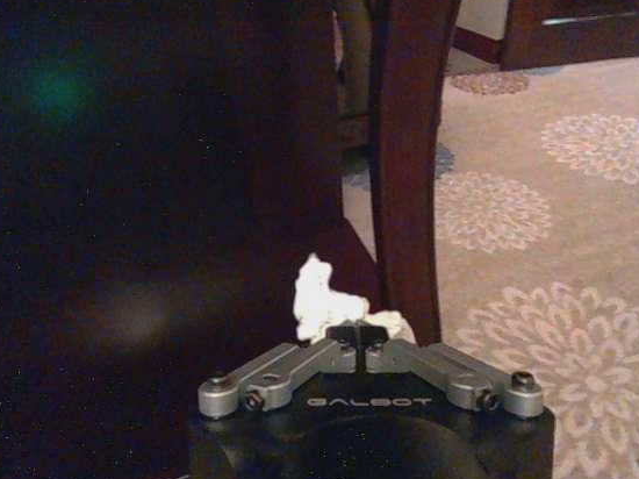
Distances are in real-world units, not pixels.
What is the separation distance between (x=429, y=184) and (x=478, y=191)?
2.264 feet

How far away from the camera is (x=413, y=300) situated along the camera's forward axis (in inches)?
21.83

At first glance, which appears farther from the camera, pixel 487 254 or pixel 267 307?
pixel 487 254

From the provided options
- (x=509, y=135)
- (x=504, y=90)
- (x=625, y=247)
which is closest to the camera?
(x=625, y=247)

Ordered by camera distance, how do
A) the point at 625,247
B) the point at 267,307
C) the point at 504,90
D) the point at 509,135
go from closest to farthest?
the point at 267,307
the point at 625,247
the point at 509,135
the point at 504,90

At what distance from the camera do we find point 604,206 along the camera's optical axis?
3.412 feet

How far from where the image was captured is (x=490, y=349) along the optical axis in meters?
0.755

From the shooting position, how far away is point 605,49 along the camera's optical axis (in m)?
1.771

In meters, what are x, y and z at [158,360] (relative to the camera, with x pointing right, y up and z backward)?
(-0.248, -0.187, -0.709)

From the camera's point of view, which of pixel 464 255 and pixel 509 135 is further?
pixel 509 135

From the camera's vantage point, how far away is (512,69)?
1.789 m

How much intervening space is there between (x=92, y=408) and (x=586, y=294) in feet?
2.790

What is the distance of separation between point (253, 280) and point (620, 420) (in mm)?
612

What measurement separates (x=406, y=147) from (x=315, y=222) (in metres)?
0.449

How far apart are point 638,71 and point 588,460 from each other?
166.5 centimetres

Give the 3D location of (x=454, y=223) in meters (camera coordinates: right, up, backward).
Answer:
(0.309, 0.036, -1.028)

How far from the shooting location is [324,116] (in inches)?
31.10

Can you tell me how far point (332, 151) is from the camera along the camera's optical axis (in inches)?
32.99

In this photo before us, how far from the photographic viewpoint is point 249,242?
33.14 inches

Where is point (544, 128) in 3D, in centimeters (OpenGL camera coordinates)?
(69.4, 34.3, -136.8)

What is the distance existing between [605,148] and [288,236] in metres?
0.980

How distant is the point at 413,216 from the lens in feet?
1.659

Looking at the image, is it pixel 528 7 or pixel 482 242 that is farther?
pixel 528 7
